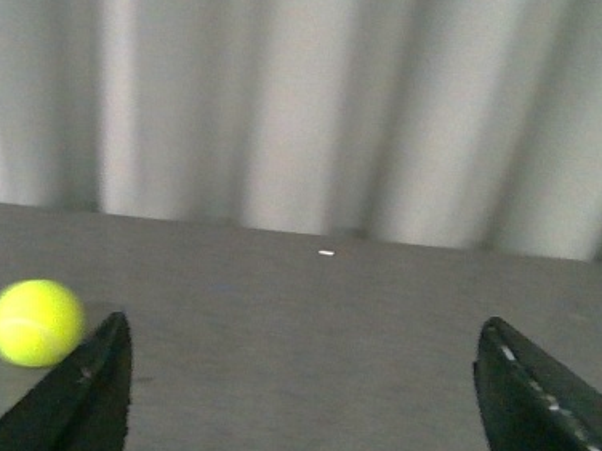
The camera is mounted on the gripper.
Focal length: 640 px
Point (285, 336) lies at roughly 56.8 cm from the camera.
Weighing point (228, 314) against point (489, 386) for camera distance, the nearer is point (489, 386).
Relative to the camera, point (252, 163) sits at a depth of 68.8 cm.
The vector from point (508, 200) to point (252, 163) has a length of 29.2 cm.
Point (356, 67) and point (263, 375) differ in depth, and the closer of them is point (263, 375).
